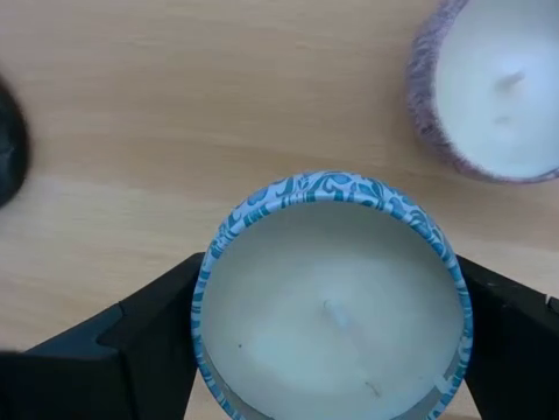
More than 5 cm between the camera and the spot at pixel x=352, y=207?
=> yes
Determine whether the blue-and-white patterned candle bowl at x=330, y=309 is positioned at a distance of less than 6.2 cm from the camera.
=> no
Is the spot at pixel x=330, y=347 at less than 5 cm from the camera?
=> no
Estimate the distance between the camera and the spot at pixel x=383, y=188. Measure in centimeters.
=> 7.9
Guess how far the spot at pixel x=174, y=321 is from the lens. Measure in centimeters.
=> 7.8
From the spot at pixel x=301, y=168, how far is the blue-and-white patterned candle bowl at x=330, y=309? Measure in centimeters.
=> 7.0
